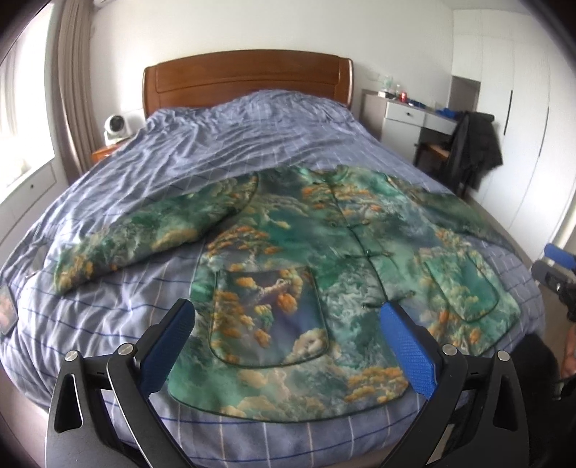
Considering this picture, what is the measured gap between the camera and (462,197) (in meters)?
1.784

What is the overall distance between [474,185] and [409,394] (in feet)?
7.656

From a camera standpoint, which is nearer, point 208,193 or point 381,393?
point 381,393

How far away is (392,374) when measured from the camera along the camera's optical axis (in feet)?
0.646

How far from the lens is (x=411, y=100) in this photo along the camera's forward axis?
1.706 meters

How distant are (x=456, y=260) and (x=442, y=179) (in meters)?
1.772

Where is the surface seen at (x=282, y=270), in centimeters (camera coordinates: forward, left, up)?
(31.3, 0.8, -5.1)

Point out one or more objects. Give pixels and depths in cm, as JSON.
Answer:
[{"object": "blue checked cover", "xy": [215, 150], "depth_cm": 81.5}, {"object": "green jacket", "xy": [310, 252], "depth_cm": 34.9}]

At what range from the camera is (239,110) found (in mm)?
1346

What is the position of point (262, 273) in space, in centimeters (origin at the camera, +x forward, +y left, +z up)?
(30.9, 3.6, -5.6)

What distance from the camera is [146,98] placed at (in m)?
1.370

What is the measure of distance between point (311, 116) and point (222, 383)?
1.494 meters

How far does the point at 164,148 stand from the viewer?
87.8 centimetres

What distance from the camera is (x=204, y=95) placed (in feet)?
4.841

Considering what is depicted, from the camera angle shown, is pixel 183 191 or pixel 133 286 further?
pixel 183 191

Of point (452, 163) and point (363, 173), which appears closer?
point (363, 173)

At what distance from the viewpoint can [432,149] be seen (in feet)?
5.703

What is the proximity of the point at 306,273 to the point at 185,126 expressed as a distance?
1.363 metres
